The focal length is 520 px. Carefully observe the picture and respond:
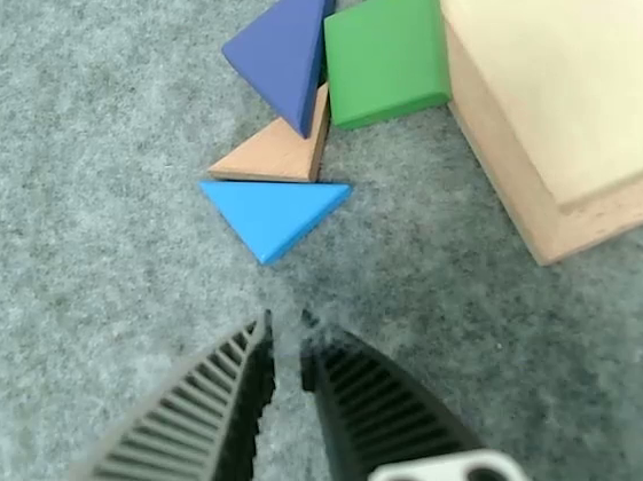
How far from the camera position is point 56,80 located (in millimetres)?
204

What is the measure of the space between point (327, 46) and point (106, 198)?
0.305 ft

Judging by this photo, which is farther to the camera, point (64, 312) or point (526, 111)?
point (64, 312)

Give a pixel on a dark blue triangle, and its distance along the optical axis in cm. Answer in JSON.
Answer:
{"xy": [285, 48], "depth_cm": 16.7}

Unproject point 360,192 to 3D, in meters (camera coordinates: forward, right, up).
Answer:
(0.161, 0.012, 0.015)

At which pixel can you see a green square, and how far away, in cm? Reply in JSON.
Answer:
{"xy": [386, 54], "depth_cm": 15.2}

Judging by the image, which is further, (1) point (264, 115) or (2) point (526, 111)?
(1) point (264, 115)

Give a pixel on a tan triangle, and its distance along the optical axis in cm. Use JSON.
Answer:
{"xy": [285, 151], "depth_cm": 16.1}

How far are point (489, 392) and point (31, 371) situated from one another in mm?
147

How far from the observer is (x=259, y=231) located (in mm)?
157

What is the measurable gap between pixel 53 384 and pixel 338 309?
3.90 inches

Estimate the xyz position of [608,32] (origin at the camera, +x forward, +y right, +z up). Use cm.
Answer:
(15.3, 8.4, 6.1)

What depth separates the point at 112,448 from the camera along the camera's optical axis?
0.278 feet

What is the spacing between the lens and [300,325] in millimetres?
156

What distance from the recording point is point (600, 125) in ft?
0.482

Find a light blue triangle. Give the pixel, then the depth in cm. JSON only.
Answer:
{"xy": [274, 211], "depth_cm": 15.7}

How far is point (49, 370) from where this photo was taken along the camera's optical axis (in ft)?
0.567

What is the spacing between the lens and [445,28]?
0.159 m

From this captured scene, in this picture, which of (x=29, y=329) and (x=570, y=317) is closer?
(x=570, y=317)

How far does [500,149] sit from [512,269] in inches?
1.34

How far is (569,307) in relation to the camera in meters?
0.139
